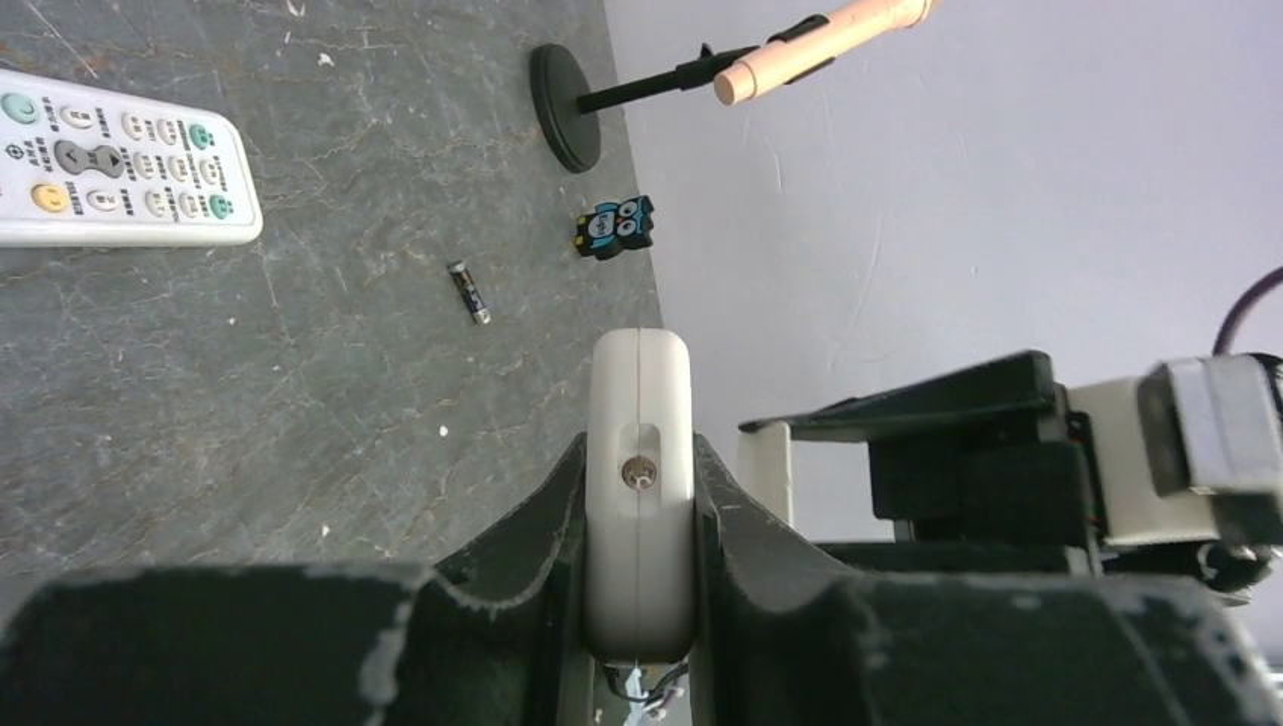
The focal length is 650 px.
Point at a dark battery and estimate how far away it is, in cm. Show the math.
Pixel: (460, 276)
Endpoints: (455, 264), (484, 322)
Apparent size = √((484 − 455)² + (322 − 264)²) = 65 px
Real size ≈ 4.0 cm
Depth = focal length × real size / apparent size = 650 × 4.0 / 65 = 40.0 cm
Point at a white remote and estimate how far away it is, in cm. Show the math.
Pixel: (121, 165)
Endpoints: (131, 97), (131, 245)
Apparent size = 245 − 97 = 148 px
Real size ≈ 5.0 cm
Depth = focal length × real size / apparent size = 650 × 5.0 / 148 = 22.0 cm
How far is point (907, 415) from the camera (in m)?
0.27
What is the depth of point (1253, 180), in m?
0.67
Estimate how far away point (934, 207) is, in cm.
76.5
